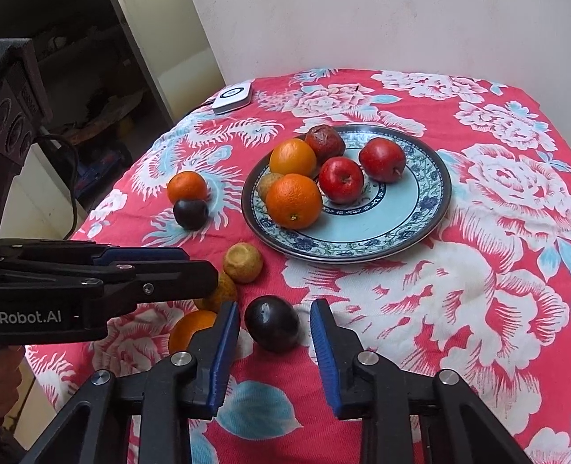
> Tell me the distance from the camera to the blue-patterned plate near 387,214. Measure in cm.
approximately 16.7 centimetres
> What depth would a depth sensor at the camera report for the dark plum near 271,322 in cm?
approximately 11.3 centimetres
> What's the 3D distance the blue-patterned plate near 387,214 to the dark plum near 271,322 in cm?
approximately 10.2 centimetres
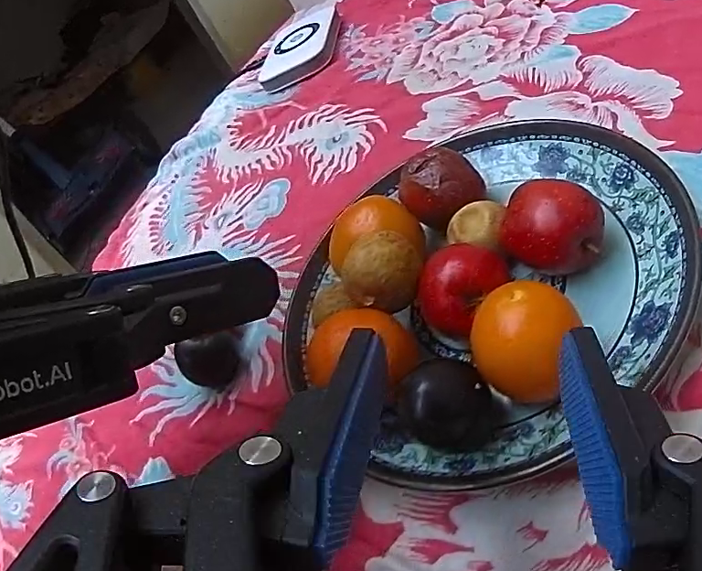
> Tell me the distance from the camera to the dark plum near 207,358. Measure in cm.
approximately 22.7 centimetres
> What depth would a depth sensor at the camera report for the point at 409,50 in cm?
approximately 33.6 centimetres
> What's the 3D distance the dark plum near 207,358 to the point at 101,353 in cm?
approximately 11.7 centimetres
